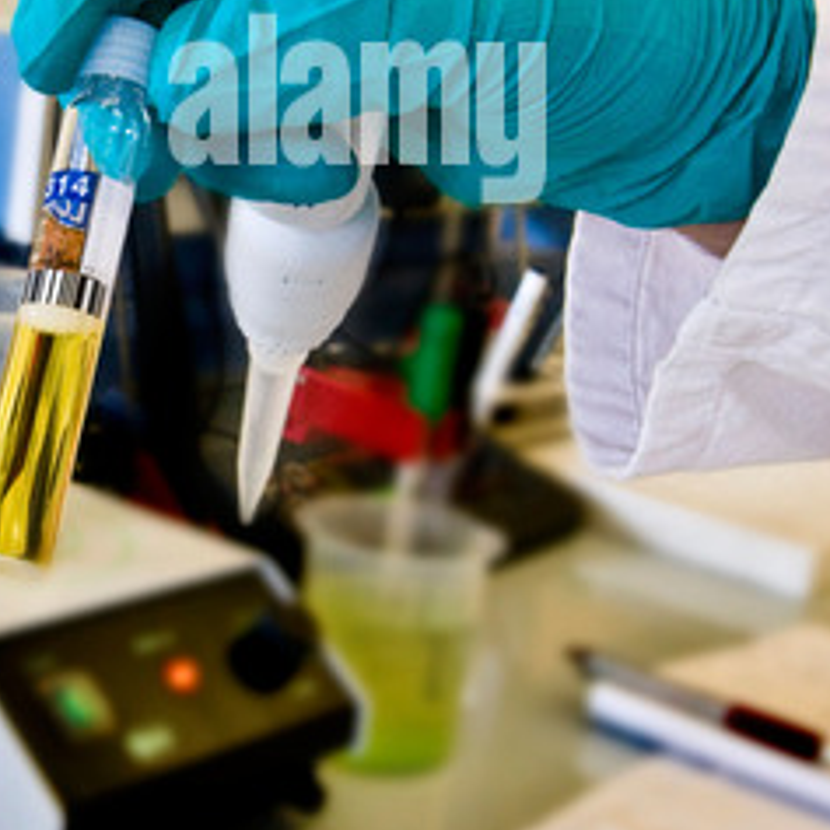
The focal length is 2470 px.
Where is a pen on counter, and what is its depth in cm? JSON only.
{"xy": [716, 709], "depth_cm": 106.5}
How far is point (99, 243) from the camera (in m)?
0.505
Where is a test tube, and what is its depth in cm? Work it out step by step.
Location: (64, 302)
Opposite edges: (8, 555), (127, 22)
Size in the image = sqrt((127 - 8)^2 + (555 - 22)^2) = 546 px
Physical size: about 11.0 cm
Depth = focal length * physical size / size in the image = 2470 * 11.0 / 546 = 49.8 cm
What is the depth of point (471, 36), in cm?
53.0
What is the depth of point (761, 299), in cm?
60.8
